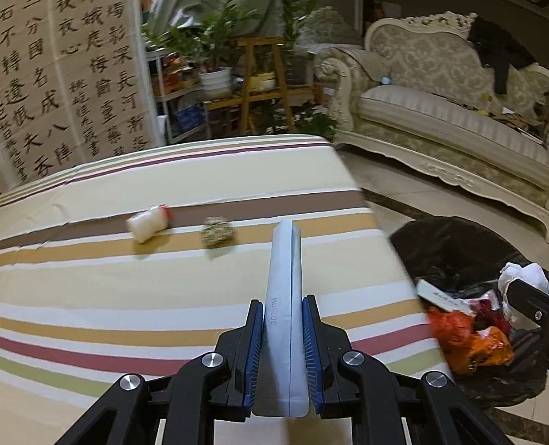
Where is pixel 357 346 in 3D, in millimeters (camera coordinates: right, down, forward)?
(51, 75, 148)

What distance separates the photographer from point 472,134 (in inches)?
42.75

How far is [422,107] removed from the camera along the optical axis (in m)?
1.23

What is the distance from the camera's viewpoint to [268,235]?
231 millimetres

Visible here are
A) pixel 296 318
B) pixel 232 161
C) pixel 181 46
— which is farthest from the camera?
pixel 181 46

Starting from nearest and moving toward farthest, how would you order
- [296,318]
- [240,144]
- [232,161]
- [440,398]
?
1. [440,398]
2. [296,318]
3. [232,161]
4. [240,144]

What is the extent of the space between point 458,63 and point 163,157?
204.7 centimetres

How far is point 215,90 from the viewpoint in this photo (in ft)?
3.66

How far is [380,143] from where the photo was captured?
4.887 ft

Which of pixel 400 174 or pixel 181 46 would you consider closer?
pixel 181 46

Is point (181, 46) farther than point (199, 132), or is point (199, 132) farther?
point (199, 132)

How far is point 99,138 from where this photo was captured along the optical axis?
834 millimetres

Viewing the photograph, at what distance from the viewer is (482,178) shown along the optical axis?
1.19 metres

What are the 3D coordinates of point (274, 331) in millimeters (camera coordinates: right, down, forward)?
(0, 44, 106)

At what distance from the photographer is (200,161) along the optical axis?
35.0 centimetres

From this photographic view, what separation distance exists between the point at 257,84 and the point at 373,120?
0.71 meters

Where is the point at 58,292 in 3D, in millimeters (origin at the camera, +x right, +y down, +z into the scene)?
(-197, 59, 183)

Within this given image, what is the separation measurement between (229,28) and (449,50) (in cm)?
153.7

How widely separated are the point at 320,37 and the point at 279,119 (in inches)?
83.86

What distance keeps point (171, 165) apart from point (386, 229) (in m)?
1.06

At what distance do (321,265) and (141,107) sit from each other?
3.433 feet

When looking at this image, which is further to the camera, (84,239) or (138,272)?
(84,239)

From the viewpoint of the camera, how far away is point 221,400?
2.41 inches
